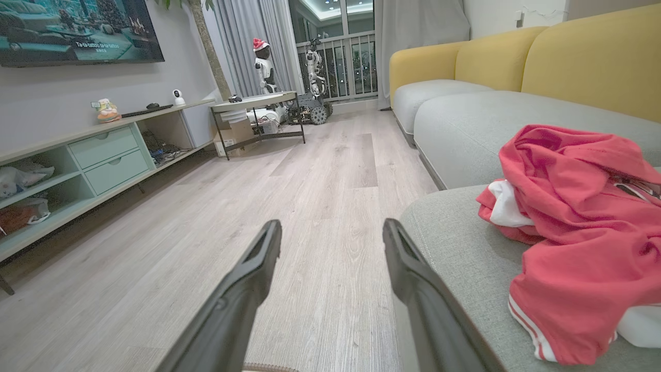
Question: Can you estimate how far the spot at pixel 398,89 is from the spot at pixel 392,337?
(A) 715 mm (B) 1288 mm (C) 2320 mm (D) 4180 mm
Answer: (C)

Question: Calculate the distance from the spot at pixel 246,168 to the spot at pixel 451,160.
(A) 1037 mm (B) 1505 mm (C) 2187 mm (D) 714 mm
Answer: (B)

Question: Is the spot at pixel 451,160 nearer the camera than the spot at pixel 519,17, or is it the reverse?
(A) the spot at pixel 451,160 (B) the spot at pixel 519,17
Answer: (A)

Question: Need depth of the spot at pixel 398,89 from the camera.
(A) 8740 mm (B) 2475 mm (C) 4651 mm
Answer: (B)

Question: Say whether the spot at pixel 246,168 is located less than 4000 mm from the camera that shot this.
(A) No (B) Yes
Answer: (B)

